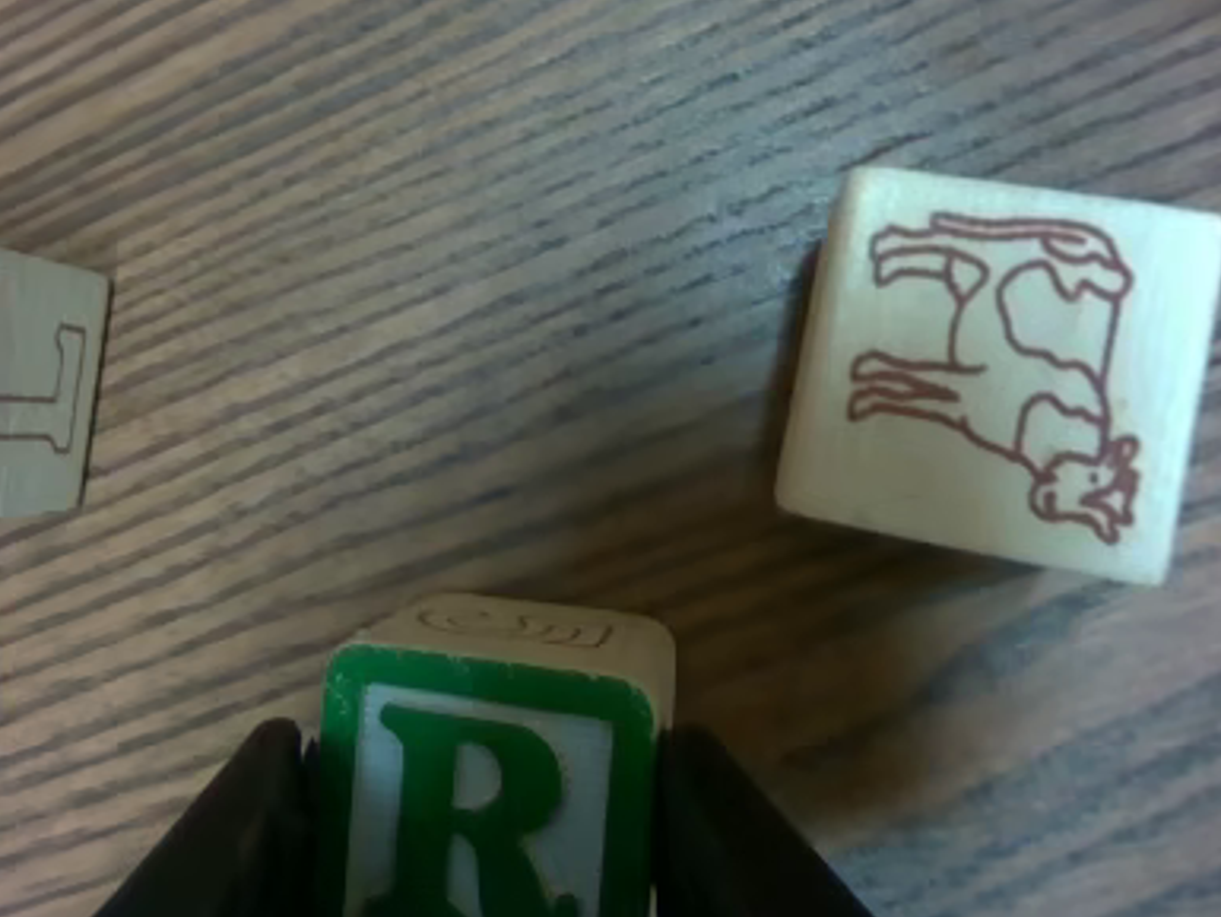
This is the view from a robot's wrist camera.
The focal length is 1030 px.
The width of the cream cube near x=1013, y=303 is three centimetres.
